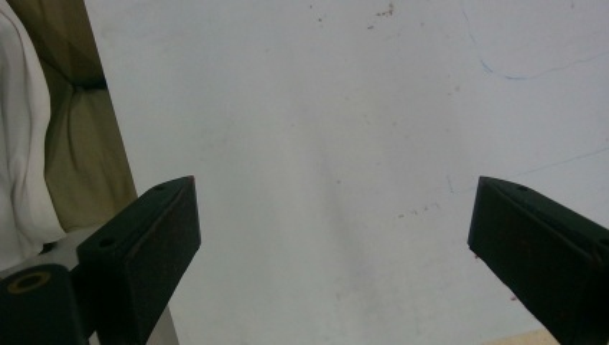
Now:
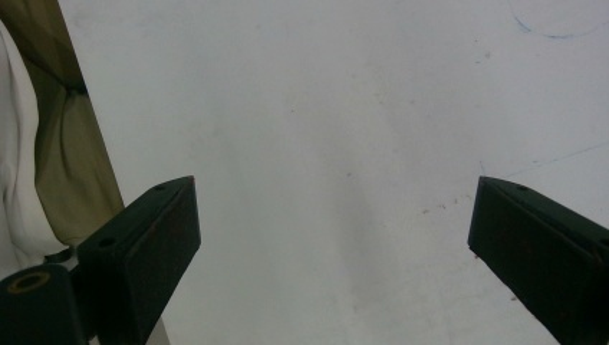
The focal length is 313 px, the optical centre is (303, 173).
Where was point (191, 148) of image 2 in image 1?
[202, 152]
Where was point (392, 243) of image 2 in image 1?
[372, 241]
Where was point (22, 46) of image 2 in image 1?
[35, 44]
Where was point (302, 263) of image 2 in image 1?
[294, 256]
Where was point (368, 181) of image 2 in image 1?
[354, 188]
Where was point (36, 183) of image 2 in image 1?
[45, 173]
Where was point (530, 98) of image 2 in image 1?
[490, 126]
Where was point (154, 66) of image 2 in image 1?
[172, 78]
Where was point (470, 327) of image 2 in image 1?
[433, 314]
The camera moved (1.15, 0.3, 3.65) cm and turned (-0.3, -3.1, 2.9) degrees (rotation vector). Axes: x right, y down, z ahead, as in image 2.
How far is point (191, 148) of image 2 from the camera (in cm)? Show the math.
In image 1: (202, 152)
Lens distortion: small
Without the rotation = (202, 152) rotated by (0.3, 3.1, -2.9) degrees = (219, 155)
Parallax in x = 219 - 191 = 28 px
Pixels from centre = 219 - 303 = -84 px
Depth = (focal length * move right - pixels from centre * move ahead) / parallax = (313 * 1.15 - (-84) * 3.65) / 28 = (359.95 - (-306.6)) / 28 = 666.55 / 28 = 23.8 cm
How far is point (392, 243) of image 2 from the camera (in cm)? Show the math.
In image 1: (372, 241)
Lens distortion: small
Without the rotation = (372, 241) rotated by (0.3, 3.1, -2.9) degrees = (393, 236)
Parallax in y = 236 - 243 = -7 px, too small to triangulate
Depth: about 21.9 cm
